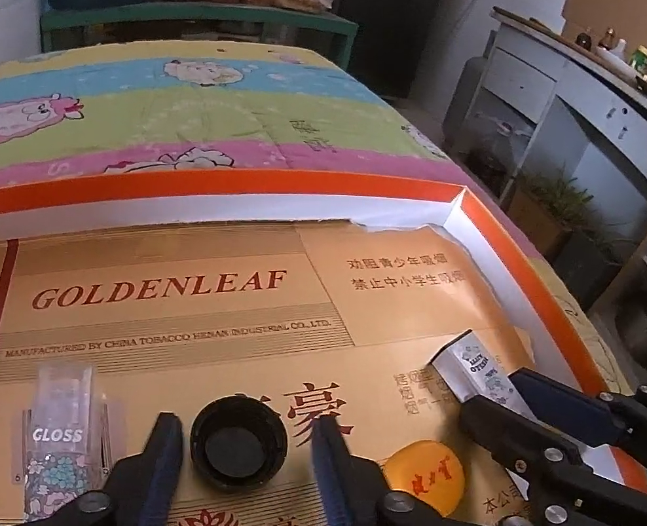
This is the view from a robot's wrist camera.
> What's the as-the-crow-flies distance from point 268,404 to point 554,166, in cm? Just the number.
151.0
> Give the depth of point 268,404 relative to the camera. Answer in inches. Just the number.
5.3
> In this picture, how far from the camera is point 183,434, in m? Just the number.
0.109
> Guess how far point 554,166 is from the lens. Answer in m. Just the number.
1.288
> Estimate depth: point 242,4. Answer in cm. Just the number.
91.4
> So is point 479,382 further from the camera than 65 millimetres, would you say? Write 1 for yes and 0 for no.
1
